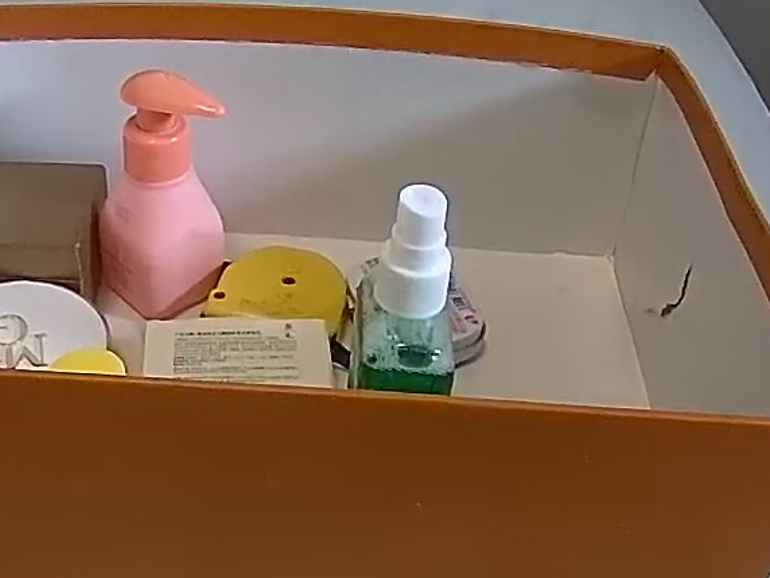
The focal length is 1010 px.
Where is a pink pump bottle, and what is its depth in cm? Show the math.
Position in the image: (156, 213)
Edge pixels: (107, 195), (209, 195)
Size in pixels = 209 - 107 = 102 px
True size ≈ 4.0 cm
Distance from the camera = focal length * true size / size in pixels = 1010 * 4.0 / 102 = 39.6 cm
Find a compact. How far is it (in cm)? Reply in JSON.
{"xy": [8, 330], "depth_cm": 36.2}
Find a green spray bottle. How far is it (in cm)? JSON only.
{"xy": [407, 307], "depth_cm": 29.4}
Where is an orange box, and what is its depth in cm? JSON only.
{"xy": [295, 516], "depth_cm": 25.5}
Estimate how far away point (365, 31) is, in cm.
37.3
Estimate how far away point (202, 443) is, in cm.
23.7
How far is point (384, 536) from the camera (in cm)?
25.9
